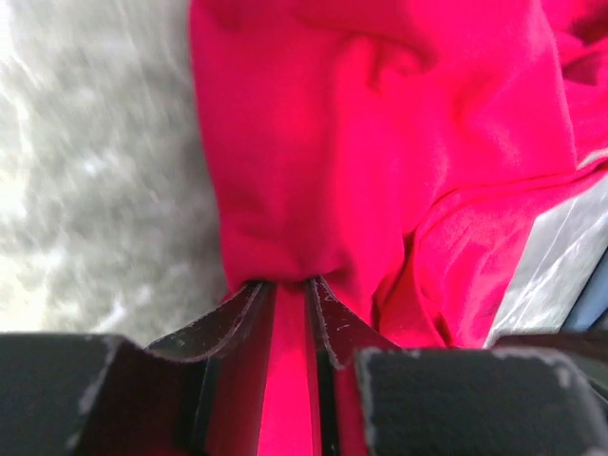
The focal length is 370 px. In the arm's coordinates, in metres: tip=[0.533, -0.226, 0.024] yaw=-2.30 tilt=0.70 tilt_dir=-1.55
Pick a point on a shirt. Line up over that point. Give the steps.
Shirt: at (380, 142)
Going straight down, the gripper lands at: (287, 274)
Gap right in the image ≈ 0.037 m
Gap up in the image ≈ 0.050 m
Image right, in the arm's axes = (cos(yaw), sin(yaw)) = (cos(-2.30), sin(-2.30)) = (-0.666, -0.746)
Image up, in the arm's axes = (-sin(yaw), cos(yaw)) = (0.746, -0.666)
Move = gap right × image right + gap up × image up = 0.037 × (-0.666, -0.746) + 0.050 × (0.746, -0.666) = (0.013, -0.061) m
New position = tip + move = (0.533, -0.226) + (0.013, -0.061) = (0.546, -0.287) m
Length of the move = √(0.013² + (-0.061)²) = 0.062 m
Already lined up (within 0.02 m)? 0.062 ≥ 0.02, so no
